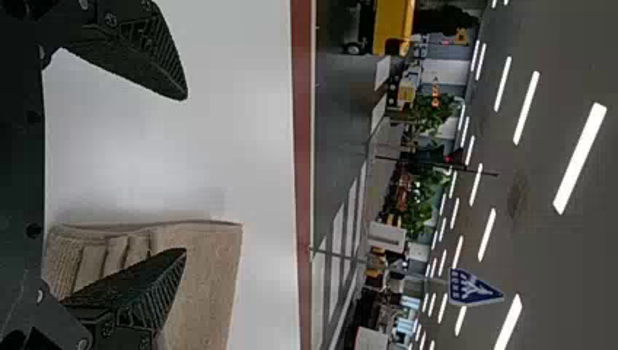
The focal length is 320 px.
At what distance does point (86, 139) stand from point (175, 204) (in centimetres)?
12.4

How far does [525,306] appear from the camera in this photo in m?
4.24

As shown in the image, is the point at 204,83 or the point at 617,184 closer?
the point at 204,83

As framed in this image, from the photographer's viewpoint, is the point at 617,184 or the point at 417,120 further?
the point at 417,120

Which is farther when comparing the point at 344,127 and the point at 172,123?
the point at 344,127

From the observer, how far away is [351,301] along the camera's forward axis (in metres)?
7.70

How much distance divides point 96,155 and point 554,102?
5541 mm

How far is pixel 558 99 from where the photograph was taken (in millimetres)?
4233

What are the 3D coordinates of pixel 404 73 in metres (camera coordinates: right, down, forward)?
(2.762, -2.902, 9.127)

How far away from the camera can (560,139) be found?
157.73 inches

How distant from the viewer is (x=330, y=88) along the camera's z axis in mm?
3670

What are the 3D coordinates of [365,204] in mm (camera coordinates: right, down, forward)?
(1300, 725, 7352)

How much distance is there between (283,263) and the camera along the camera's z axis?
674mm

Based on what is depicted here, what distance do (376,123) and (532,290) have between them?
4.39 m

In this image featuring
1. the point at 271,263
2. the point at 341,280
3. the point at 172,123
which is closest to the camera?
the point at 172,123

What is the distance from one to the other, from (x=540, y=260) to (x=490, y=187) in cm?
327.4

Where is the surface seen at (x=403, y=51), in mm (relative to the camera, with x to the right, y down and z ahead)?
(1097, -1426, 3675)

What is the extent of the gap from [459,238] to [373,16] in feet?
23.99

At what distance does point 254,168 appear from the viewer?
0.50 meters

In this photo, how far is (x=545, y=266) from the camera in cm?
383.8

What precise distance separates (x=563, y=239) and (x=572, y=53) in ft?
8.09

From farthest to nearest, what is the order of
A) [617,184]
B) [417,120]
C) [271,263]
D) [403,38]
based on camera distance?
[417,120], [403,38], [617,184], [271,263]

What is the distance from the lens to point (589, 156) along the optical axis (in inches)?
128.02
